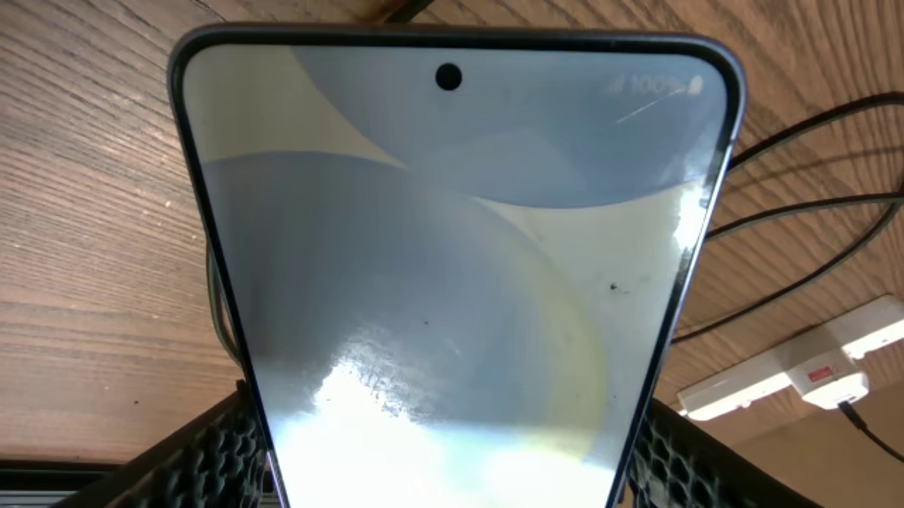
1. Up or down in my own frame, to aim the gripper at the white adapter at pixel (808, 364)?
down
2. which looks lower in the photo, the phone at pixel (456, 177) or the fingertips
the fingertips
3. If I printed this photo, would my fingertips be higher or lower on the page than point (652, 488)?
higher
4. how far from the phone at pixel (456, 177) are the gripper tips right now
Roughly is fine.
approx. 0.05 m
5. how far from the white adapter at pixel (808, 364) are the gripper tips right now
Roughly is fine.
approx. 0.44 m
